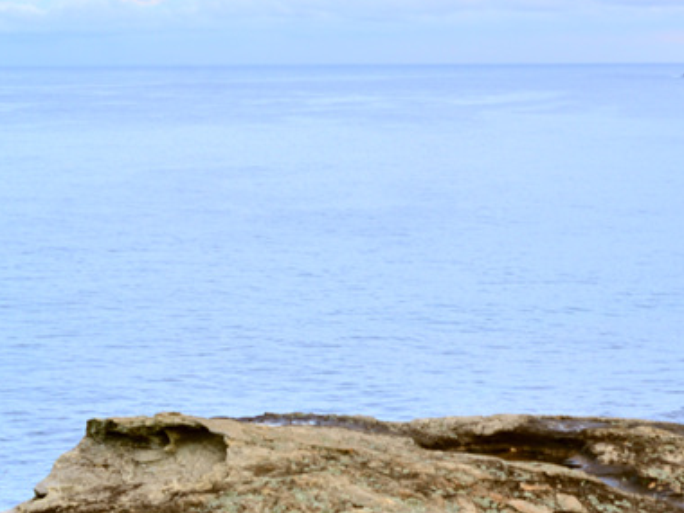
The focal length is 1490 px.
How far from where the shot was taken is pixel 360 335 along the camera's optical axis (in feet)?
144

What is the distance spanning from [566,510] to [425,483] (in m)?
1.13

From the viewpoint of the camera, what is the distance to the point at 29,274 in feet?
185

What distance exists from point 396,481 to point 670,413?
21310 mm

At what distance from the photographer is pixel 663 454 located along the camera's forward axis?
13.6 meters

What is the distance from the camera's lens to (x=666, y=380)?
122 feet

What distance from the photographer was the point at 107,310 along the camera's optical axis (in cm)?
4914

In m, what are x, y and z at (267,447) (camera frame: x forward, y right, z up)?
(12.43, -0.62, -1.59)

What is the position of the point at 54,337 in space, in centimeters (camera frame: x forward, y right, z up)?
(4415, -840, -238)

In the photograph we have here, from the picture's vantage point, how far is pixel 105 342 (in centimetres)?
4326

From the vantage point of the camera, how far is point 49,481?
1233 centimetres

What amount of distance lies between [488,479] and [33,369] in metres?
28.8

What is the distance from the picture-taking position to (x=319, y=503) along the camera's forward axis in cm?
1102

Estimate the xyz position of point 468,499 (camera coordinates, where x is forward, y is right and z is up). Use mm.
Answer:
(11570, 990, -1892)

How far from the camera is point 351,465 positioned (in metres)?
12.1
